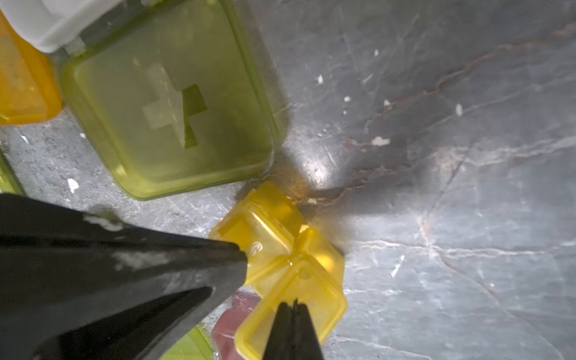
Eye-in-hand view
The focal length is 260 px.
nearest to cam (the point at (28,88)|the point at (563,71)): The point at (563,71).
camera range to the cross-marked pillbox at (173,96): 11.8 centimeters.
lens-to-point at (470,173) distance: 9.5 centimeters.
